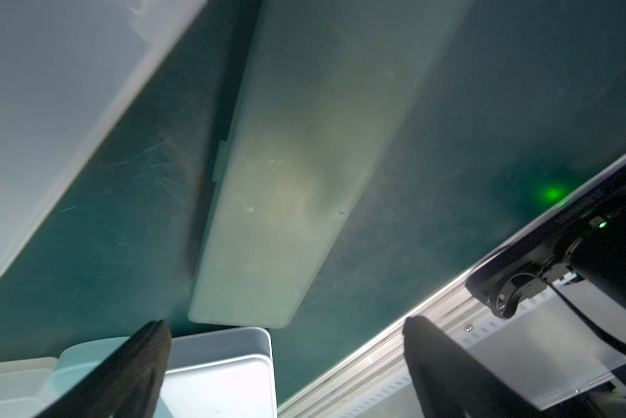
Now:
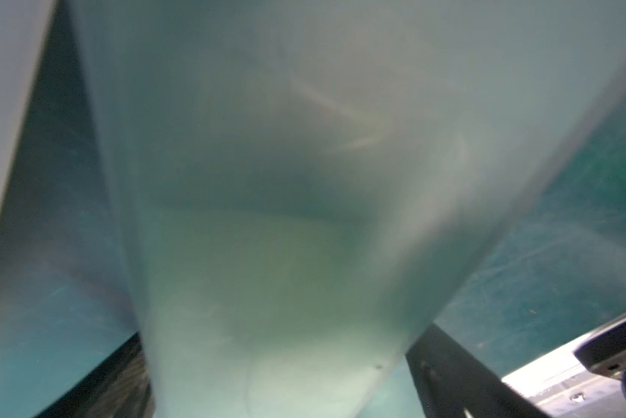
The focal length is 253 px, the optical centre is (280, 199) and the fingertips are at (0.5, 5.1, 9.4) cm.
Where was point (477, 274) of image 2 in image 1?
[404, 192]
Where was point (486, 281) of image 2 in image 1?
[408, 199]
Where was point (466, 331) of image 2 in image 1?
[394, 244]
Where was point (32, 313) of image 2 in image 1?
[127, 166]
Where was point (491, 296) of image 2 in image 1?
[411, 214]
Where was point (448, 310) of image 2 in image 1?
[385, 219]
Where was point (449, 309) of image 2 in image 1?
[386, 218]
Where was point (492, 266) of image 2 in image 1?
[415, 186]
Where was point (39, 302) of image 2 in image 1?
[136, 158]
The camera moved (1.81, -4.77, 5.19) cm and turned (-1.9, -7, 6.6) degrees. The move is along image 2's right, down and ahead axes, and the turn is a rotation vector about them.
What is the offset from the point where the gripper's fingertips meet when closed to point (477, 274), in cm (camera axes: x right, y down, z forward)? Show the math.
Match in image 1: (404, 192)
Lens distortion: small
Without the rotation = (404, 192) rotated by (1.9, 7, -6.6) degrees = (443, 166)
Parallax in y = 166 − 274 = -108 px
Pixels from centre = 166 − 199 = -33 px
Depth = (focal length × move down − pixels from centre × move ahead) ÷ parallax = (253 × (-4.77) − (-33) × 5.19) ÷ (-108) = (-1206.81 − (-171.27)) ÷ (-108) = -1035.54 ÷ (-108) = 9.6 cm
Right of the camera ≈ 7.5 cm
Down from the camera ≈ 2.7 cm
From the fingertips = (right, down, depth) − fingertips = (7.5, 2.7, 9.6) − (0.5, 5.1, 9.4) = (7.0, -2.4, 0.2) cm
Is that point where the fingertips would close? no
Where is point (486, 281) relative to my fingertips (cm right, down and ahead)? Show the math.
Match in image 1: (408, 199)
Lens distortion: small
Without the rotation = (408, 199) rotated by (1.9, 7, -6.6) degrees = (448, 173)
Parallax in y = 173 − 281 = -108 px
Pixels from centre = 173 − 199 = -26 px
Depth = (focal length × move down − pixels from centre × move ahead) ÷ parallax = (253 × (-4.77) − (-26) × 5.19) ÷ (-108) = (-1206.81 − (-134.94)) ÷ (-108) = -1071.87 ÷ (-108) = 9.9 cm
Right of the camera ≈ 8.1 cm
Down from the camera ≈ 3.0 cm
From the fingertips = (right, down, depth) − fingertips = (8.1, 3.0, 9.9) − (0.5, 5.1, 9.4) = (7.6, -2.1, 0.5) cm
Is that point where the fingertips would close? no
